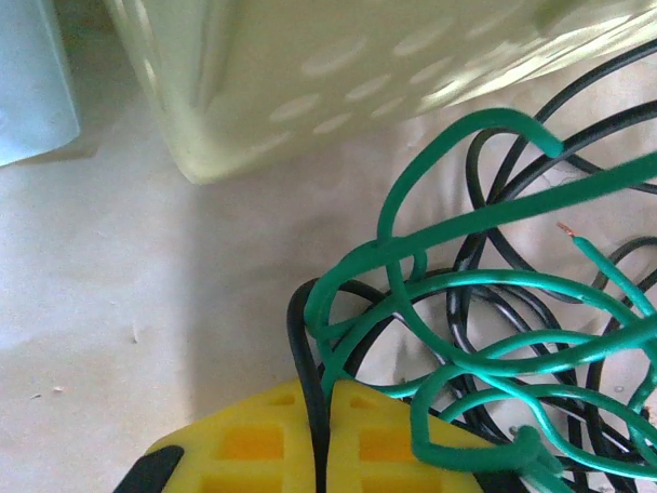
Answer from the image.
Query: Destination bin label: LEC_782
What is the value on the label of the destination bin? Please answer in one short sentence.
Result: The destination bin label is LEC_782.
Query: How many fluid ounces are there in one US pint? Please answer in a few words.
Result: 16 US fluid ounces
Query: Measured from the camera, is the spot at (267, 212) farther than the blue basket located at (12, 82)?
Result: yes
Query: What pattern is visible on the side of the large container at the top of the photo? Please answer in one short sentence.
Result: The side of the container shows rows of oval shapes.
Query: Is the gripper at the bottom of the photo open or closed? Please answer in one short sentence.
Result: The gripper appears closed, with its two fingers nearly together.
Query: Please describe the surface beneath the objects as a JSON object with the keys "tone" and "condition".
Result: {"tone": "pale", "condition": "slightly marked, with small specks of debris"}
